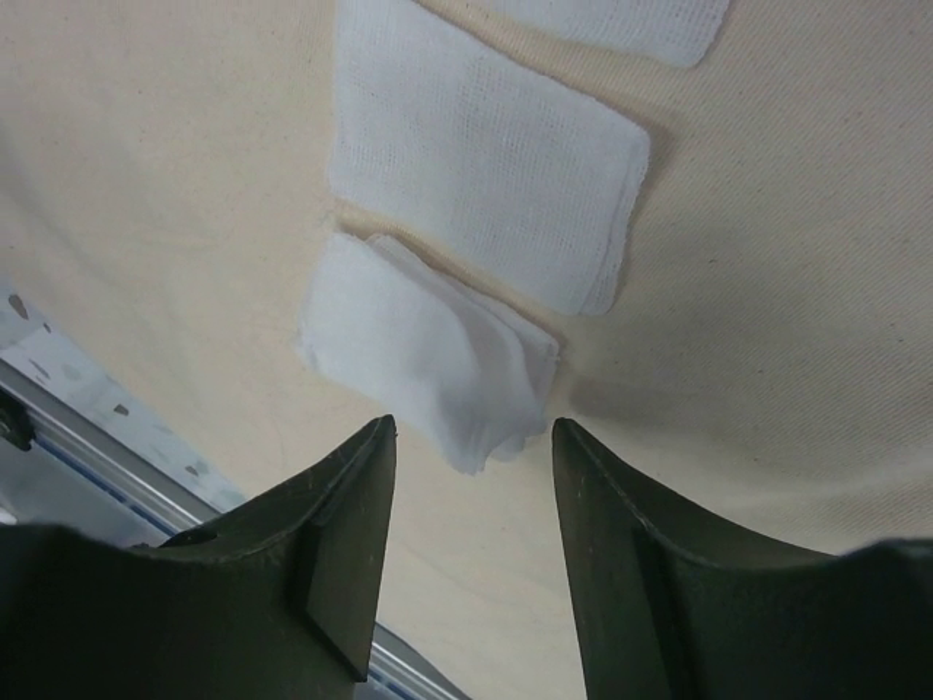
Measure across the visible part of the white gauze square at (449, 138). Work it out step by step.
Physical span ≈ 6.9 cm
Edges: (336, 78), (626, 231)
Apparent span = √((626 − 336)² + (231 − 78)²) = 328 px
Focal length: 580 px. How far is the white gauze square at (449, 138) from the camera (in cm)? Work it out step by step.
Depth = focal length × physical span ÷ apparent span = 580 × 6.9 ÷ 328 = 12.2 cm
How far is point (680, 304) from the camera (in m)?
0.12
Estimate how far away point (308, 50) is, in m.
0.12
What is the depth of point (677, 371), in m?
0.13
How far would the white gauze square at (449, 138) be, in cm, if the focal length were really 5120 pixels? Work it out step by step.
Depth = focal length × physical span ÷ apparent span = 5120 × 6.9 ÷ 328 = 107.7 cm
